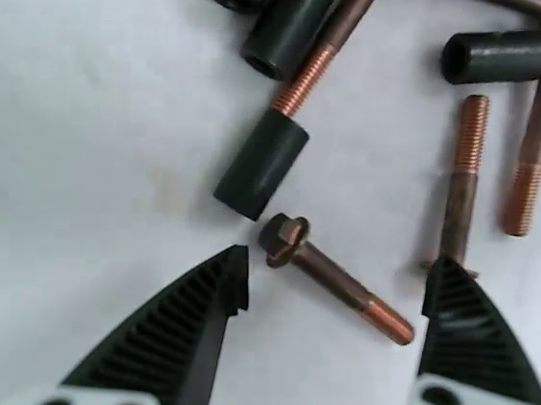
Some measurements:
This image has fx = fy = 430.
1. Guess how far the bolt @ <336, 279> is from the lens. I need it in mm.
The camera is 159 millimeters from the bolt @ <336, 279>.
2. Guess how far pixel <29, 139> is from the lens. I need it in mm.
Pixel <29, 139> sits about 142 millimeters away.
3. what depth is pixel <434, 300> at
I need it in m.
Around 0.11 meters.
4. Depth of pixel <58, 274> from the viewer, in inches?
That's 6 inches.
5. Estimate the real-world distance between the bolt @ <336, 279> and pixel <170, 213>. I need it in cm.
The distance is about 6 centimeters.
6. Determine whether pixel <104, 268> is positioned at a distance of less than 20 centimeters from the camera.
yes
